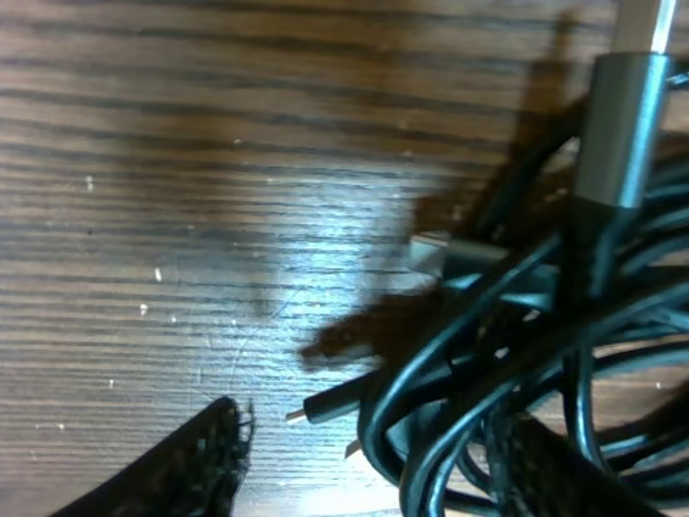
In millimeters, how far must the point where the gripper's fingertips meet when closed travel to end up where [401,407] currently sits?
10

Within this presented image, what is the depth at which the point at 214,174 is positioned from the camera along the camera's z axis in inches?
3.57

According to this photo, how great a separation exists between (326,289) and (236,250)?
0.070ft

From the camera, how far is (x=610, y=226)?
2.60 inches

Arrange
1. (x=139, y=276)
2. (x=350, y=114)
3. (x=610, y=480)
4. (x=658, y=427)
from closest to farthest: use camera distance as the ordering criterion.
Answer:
(x=610, y=480) → (x=350, y=114) → (x=139, y=276) → (x=658, y=427)

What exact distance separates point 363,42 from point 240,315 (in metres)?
0.064

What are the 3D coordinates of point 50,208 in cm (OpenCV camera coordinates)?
(-5.8, -1.0, 9.6)

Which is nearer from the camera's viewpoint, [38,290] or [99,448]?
[38,290]

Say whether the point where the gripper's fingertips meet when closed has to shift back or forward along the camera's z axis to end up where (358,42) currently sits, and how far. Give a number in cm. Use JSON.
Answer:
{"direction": "back", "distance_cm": 1.8}

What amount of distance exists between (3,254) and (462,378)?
0.100 meters

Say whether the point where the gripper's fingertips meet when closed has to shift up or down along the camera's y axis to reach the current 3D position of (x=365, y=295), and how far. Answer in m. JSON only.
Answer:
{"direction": "up", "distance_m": 0.026}

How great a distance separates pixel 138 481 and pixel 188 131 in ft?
0.189

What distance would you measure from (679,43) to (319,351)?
9.5 cm

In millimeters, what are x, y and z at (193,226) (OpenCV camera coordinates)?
(-31, -7, 97)

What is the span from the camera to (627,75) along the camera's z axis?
0.197ft

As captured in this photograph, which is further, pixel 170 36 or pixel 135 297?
pixel 135 297

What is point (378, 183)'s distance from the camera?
90 mm

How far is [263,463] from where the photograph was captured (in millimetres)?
140

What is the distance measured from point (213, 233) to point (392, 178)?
0.126 feet

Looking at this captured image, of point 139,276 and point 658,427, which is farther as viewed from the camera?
point 658,427

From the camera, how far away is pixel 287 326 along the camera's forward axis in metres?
0.111

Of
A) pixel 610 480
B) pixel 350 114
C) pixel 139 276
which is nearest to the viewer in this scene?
pixel 610 480

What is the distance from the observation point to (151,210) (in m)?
0.095

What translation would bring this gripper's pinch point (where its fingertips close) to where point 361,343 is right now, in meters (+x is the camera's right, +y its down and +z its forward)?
(-0.001, -0.013, 0.018)

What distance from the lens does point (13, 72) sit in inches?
3.22

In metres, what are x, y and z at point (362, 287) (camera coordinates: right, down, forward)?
(0.004, 0.007, 0.104)

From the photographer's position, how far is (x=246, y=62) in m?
0.080
